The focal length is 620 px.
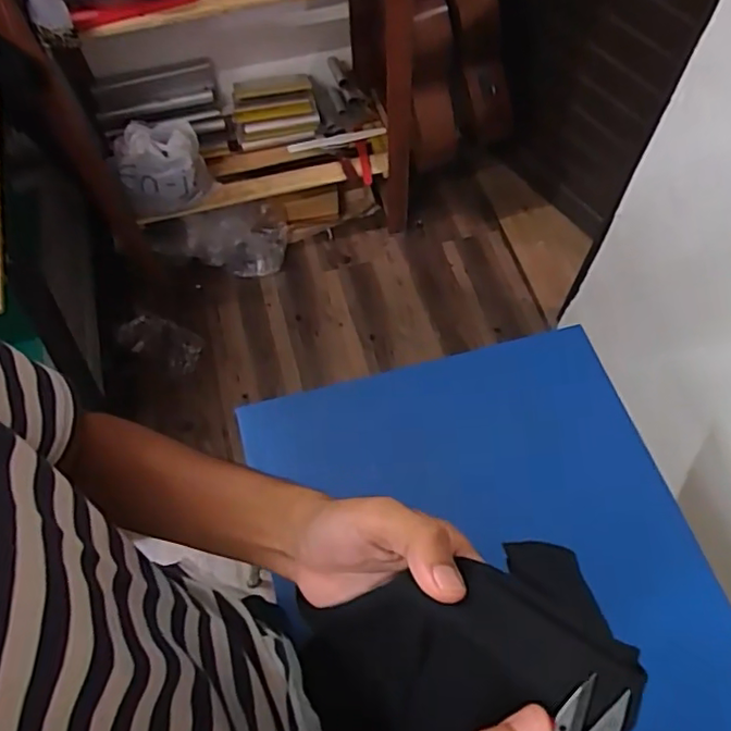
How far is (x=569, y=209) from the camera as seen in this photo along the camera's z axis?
2081 millimetres

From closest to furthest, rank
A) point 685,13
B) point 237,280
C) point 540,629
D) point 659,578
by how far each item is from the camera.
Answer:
point 540,629 < point 659,578 < point 685,13 < point 237,280

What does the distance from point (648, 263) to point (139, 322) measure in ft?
4.380

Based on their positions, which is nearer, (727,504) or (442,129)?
(727,504)

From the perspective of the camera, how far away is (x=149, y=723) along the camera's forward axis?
0.338 metres

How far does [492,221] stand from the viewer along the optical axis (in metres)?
1.989

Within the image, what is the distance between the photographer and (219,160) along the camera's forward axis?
179.2cm

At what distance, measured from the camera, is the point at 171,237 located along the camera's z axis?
177.8cm

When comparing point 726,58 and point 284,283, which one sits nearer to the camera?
point 726,58

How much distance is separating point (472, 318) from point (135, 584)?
5.337ft

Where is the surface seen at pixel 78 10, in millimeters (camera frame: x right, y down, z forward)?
(-571, -708, 1244)

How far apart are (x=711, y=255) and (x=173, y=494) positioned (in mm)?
1084

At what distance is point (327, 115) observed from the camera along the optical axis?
1.857m

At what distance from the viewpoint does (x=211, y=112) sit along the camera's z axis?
173.0cm

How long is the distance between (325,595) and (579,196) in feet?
6.394

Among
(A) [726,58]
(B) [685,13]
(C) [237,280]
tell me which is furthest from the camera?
(C) [237,280]

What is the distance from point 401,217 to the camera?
6.598 ft

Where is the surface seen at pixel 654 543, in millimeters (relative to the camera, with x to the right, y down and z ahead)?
(368, 227, 796)

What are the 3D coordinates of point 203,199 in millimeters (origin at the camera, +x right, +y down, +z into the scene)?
(-434, -445, 1676)

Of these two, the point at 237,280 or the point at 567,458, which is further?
the point at 237,280

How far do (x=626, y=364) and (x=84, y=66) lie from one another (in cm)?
156.2

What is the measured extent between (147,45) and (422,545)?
1807 millimetres

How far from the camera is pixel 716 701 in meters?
0.714
